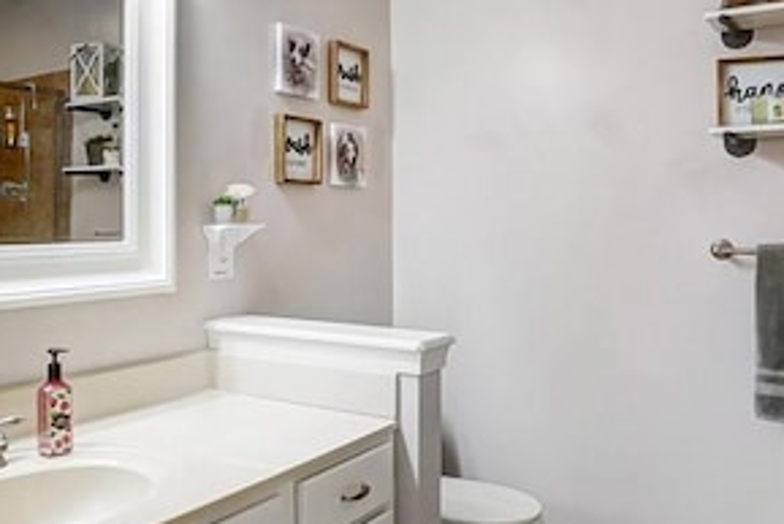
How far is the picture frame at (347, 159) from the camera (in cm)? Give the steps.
Endpoints: (346, 123), (346, 188)
True span ≈ 22.5 cm
Span in pixels = 188 - 123 = 65 px
Focal length ≈ 780 px
Distance = focal length * true span / span in pixels = 780 * 22.5 / 65 = 270.0 cm
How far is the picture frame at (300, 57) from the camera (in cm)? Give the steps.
Endpoints: (297, 27), (297, 98)
True span ≈ 22.0 cm
Span in pixels = 98 - 27 = 71 px
Distance = focal length * true span / span in pixels = 780 * 22.0 / 71 = 241.7 cm
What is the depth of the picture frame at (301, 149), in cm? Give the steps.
Endpoints: (299, 115), (300, 185)
True span ≈ 22.0 cm
Span in pixels = sqrt((300 - 299)^2 + (185 - 115)^2) = 70 px
Distance = focal length * true span / span in pixels = 780 * 22.0 / 70 = 245.1 cm
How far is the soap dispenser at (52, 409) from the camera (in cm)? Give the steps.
Endpoints: (52, 347), (55, 458)
True span ≈ 21.6 cm
Span in pixels = sqrt((55 - 52)^2 + (458 - 347)^2) = 111 px
Distance = focal length * true span / span in pixels = 780 * 21.6 / 111 = 151.8 cm
